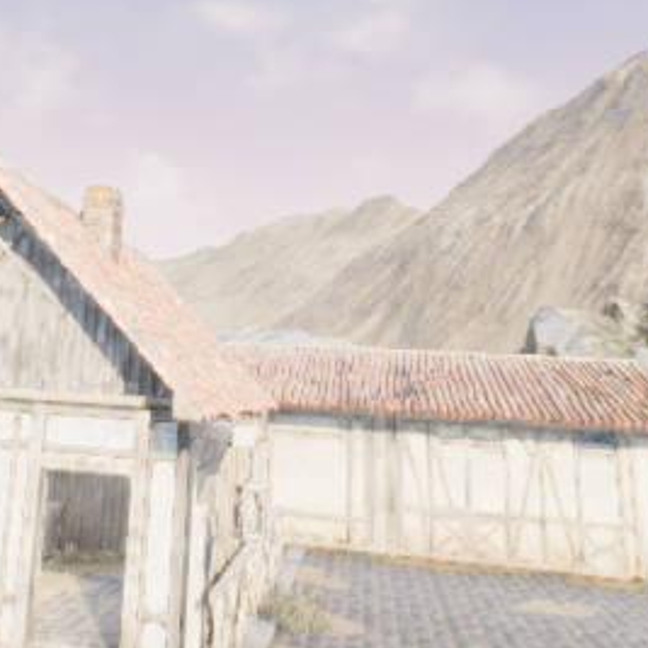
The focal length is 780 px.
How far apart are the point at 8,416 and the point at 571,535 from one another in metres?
12.8

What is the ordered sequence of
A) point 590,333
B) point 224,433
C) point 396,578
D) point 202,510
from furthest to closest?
1. point 590,333
2. point 396,578
3. point 202,510
4. point 224,433

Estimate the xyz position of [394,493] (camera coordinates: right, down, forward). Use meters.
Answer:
(1.33, 3.54, 18.61)

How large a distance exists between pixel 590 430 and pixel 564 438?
0.56 m

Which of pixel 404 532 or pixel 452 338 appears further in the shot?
pixel 452 338

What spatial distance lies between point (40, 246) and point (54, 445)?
2566 mm

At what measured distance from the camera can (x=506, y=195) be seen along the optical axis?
259 feet

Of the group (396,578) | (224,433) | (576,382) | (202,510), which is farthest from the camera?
(576,382)

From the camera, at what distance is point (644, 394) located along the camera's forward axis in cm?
1941

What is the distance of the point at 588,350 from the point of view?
29.2 metres

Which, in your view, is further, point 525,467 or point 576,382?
point 576,382

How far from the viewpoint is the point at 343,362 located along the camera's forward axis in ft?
68.4

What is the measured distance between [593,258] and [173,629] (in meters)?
54.3

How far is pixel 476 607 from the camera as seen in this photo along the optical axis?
14674mm

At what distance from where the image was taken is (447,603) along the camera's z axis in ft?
48.5

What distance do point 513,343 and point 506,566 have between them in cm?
3741

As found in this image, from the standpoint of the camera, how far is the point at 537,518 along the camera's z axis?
18.5 m

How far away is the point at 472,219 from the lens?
253 feet

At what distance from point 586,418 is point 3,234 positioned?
1273 cm

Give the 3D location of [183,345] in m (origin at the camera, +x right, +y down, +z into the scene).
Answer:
(-2.10, 0.28, 11.33)

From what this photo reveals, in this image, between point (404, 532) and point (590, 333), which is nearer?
point (404, 532)

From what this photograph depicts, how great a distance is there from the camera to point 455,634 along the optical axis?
12.9 m

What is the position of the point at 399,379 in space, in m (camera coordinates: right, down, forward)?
(1.60, 1.16, 19.67)
